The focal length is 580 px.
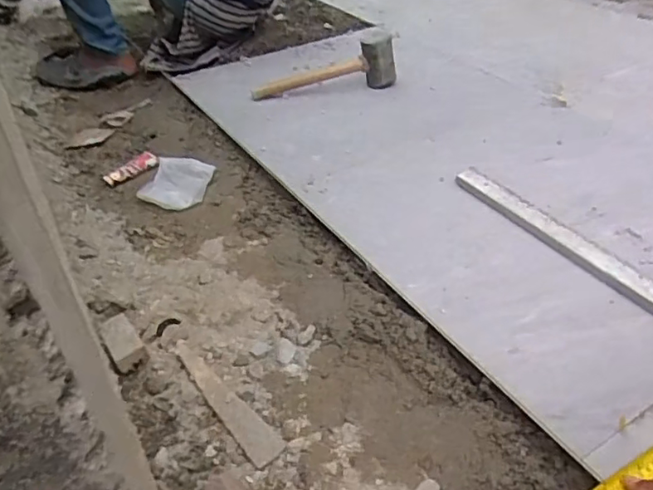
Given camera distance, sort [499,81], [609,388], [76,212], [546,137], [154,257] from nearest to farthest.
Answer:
[609,388], [154,257], [76,212], [546,137], [499,81]

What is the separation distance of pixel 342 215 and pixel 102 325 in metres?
0.359

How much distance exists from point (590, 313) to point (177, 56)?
3.371 feet

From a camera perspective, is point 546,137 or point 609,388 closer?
point 609,388

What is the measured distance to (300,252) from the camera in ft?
2.806

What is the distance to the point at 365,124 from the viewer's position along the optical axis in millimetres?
1092

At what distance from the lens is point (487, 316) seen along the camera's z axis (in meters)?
0.697

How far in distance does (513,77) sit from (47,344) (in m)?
1.262

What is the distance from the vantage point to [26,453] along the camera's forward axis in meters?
0.179

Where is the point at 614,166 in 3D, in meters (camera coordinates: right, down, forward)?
(0.495, -0.135, 0.976)

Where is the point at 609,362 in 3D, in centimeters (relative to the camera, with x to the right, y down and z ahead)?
(32.2, 13.3, 64.5)

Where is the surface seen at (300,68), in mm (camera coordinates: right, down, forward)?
(-56, -389, 1275)

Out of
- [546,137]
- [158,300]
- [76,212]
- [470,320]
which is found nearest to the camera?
[470,320]

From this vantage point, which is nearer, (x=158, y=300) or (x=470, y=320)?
(x=470, y=320)

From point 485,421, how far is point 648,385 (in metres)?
0.181

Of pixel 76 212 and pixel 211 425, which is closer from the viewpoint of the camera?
pixel 211 425

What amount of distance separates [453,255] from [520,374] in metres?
0.214

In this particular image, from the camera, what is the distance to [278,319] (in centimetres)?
76.9

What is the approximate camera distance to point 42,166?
3.337 feet

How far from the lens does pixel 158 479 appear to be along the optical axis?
0.582 metres

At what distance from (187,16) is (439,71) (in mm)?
550

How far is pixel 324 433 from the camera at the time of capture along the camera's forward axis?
25.20 inches

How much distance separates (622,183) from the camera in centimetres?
94.5
